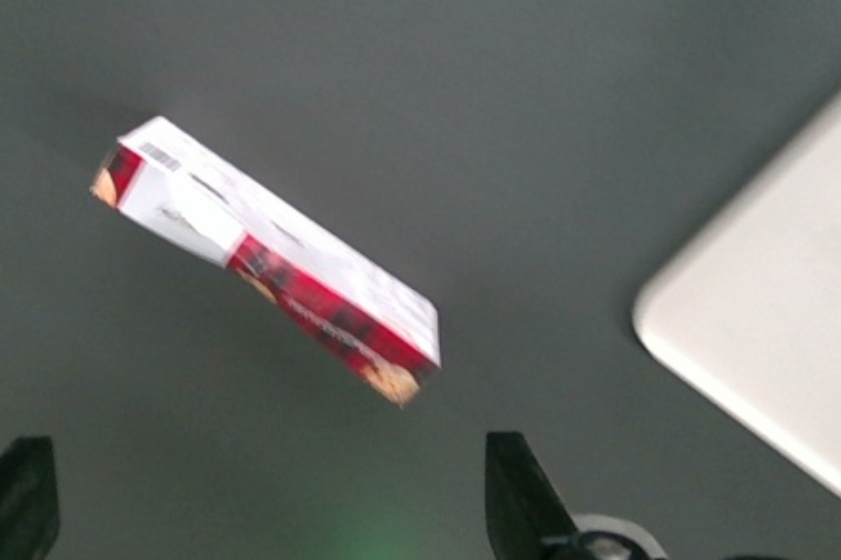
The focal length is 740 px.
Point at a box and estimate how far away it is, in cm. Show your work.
Position in the image: (271, 258)
Edge pixels: (114, 145), (436, 369)
Size in the image = sqrt((436 - 114)**2 + (369 - 145)**2) = 392 px
Real size ~ 24.2 cm
Depth = focal length * real size / size in the image = 740 * 24.2 / 392 = 45.7 cm
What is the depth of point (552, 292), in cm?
51.8
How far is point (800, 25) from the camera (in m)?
0.446
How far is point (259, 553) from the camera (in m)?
0.628
